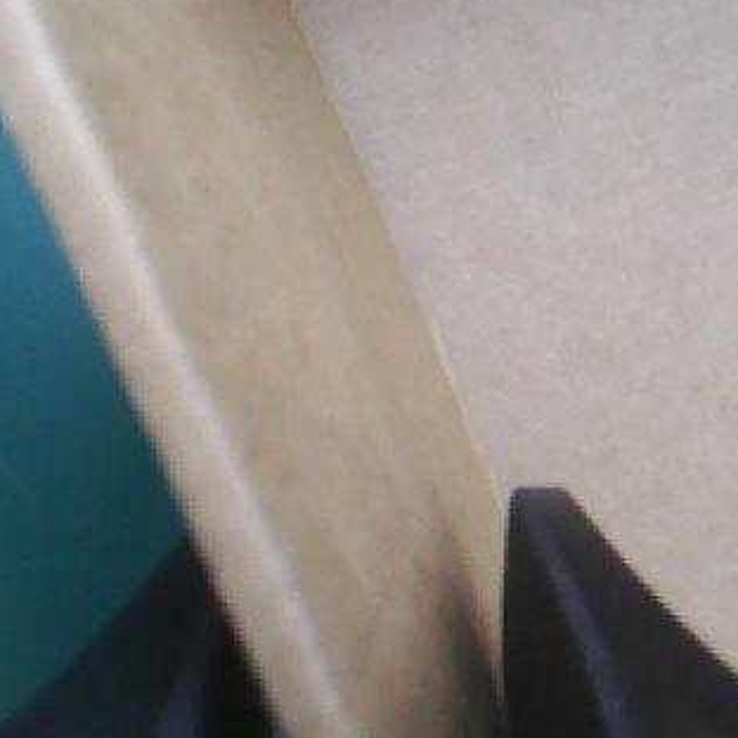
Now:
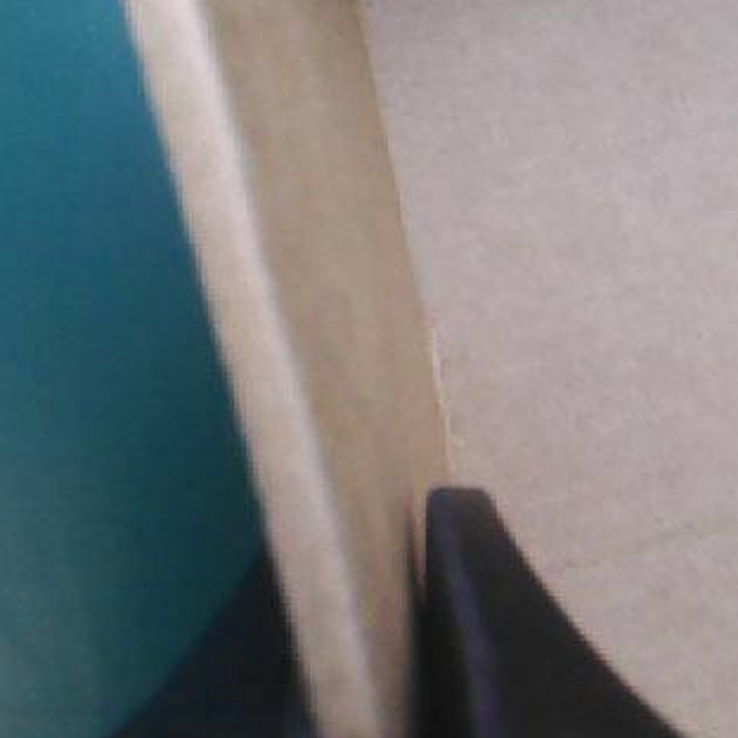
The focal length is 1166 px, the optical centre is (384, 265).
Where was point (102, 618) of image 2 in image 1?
[87, 466]
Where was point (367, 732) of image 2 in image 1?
moved
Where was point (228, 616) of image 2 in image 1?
on the gripper
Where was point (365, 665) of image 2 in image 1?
moved
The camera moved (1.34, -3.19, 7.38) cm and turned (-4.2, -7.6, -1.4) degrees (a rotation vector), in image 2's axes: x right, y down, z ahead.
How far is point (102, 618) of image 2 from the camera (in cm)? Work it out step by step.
In image 1: (87, 466)
Lens distortion: small
Without the rotation = (87, 466) rotated by (4.2, 7.6, 1.4) degrees = (246, 370)
Disparity in y = 370 - 618 = -248 px
Pixels from centre = 370 - 265 = 105 px
Depth = (focal length * move down - pixels from centre * move ahead) / disparity = (1166 * (-3.19) - 105 * 7.38) / (-248) = (-3719.54 - 774.9) / (-248) = -4494.44 / (-248) = 18.1 cm
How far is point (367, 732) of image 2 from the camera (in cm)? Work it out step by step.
In image 1: it moved, so can't triangulate
Depth by eye ≈ 8.2 cm
